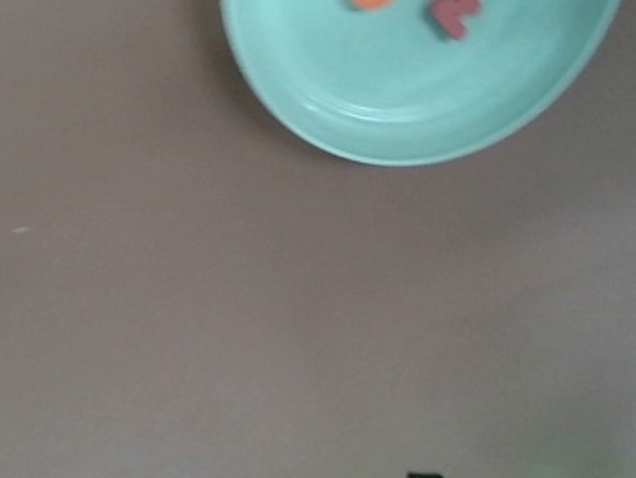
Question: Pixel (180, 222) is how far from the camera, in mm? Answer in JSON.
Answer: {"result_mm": 419}

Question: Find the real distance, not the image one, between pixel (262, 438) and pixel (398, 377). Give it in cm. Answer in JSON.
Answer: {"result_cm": 10.5}

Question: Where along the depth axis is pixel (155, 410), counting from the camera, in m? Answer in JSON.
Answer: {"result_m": 0.489}

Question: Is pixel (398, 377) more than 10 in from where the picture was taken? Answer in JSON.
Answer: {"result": true}

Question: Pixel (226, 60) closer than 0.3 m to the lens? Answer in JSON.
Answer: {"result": false}

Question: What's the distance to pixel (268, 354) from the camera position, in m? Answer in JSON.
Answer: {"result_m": 0.485}

